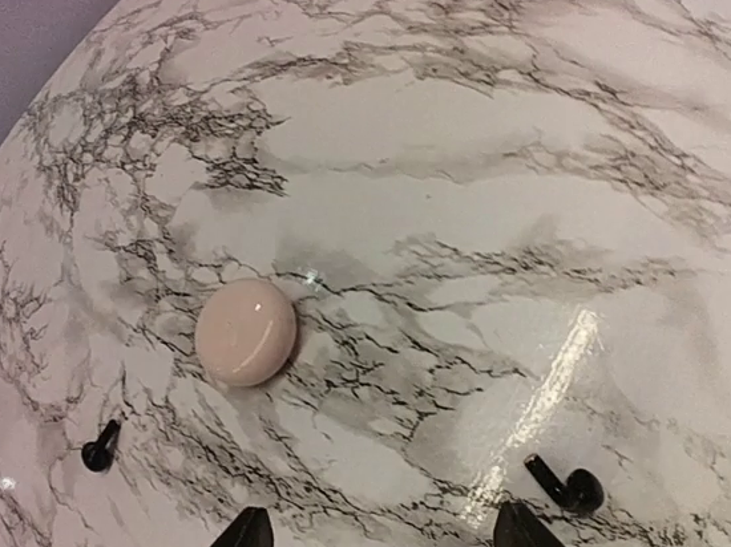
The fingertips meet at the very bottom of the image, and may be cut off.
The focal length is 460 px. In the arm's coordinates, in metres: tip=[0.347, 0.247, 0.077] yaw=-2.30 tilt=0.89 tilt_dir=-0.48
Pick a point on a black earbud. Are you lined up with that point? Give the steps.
Black earbud: at (580, 497)
Spot straight below the gripper: (441, 509)
Offset right in the image: about 0.050 m
Offset up in the image: about 0.001 m
Image right, in the arm's axes = (cos(yaw), sin(yaw)) = (cos(-2.30), sin(-2.30)) = (-0.666, -0.746)
Image up, in the arm's axes = (-sin(yaw), cos(yaw)) = (0.746, -0.666)
Move = offset right * image right + offset up * image up = 0.050 * (-0.666, -0.746) + 0.001 * (0.746, -0.666) = (-0.033, -0.038) m
Goal = tip + move = (0.347, 0.247) + (-0.033, -0.038) = (0.314, 0.209) m
Distance to move = sqrt((-0.033)^2 + (-0.038)^2) = 0.050 m
Lined up (within 0.02 m)? 0.050 >= 0.02, so no
